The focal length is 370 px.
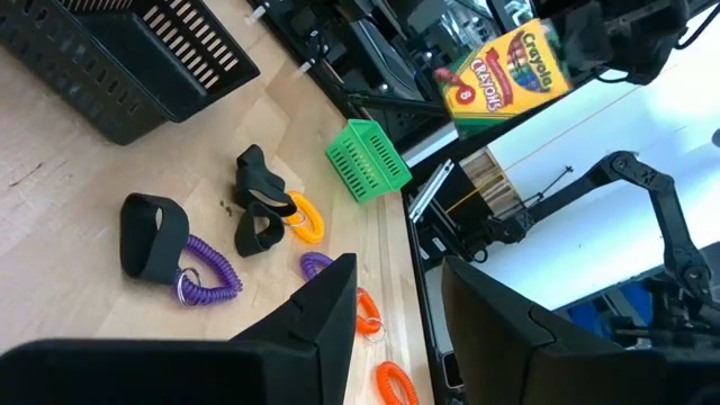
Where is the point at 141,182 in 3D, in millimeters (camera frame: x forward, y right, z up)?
(238, -146, 16)

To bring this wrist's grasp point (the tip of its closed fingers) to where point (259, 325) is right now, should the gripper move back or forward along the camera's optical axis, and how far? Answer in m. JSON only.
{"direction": "back", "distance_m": 0.046}

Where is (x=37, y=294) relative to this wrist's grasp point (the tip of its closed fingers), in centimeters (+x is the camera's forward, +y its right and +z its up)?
(5.1, -15.5, -2.0)

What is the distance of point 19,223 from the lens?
0.170 m

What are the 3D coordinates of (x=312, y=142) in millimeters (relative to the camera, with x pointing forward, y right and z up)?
(525, -73, 93)

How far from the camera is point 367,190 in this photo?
0.526m

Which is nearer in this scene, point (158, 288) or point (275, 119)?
point (158, 288)

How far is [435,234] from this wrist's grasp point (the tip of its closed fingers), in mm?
807

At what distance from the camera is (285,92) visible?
540 mm

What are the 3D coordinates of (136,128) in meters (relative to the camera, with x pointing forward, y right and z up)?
(0.224, -0.141, 0.049)

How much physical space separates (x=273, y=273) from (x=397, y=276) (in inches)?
10.21

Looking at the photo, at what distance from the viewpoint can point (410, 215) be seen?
29.60 inches

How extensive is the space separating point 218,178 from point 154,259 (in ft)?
0.405

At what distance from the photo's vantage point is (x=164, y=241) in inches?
8.03

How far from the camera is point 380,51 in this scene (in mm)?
1252

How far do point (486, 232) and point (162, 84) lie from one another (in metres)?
0.767

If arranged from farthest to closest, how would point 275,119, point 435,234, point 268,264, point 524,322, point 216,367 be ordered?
point 435,234
point 275,119
point 268,264
point 524,322
point 216,367

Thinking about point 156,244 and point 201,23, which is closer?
point 156,244

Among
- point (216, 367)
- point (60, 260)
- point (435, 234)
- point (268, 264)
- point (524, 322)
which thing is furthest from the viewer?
point (435, 234)

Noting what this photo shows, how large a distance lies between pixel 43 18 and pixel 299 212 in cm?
23.1

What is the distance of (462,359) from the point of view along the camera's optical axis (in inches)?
3.47

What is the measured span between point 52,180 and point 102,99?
0.055 meters

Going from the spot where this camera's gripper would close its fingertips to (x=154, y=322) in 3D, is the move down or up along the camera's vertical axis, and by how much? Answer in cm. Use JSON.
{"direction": "down", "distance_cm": 4.4}

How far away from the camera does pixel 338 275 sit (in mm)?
89

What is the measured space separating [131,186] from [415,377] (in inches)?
13.17

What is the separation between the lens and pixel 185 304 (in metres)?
0.213

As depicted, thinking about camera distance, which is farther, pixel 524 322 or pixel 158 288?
pixel 158 288
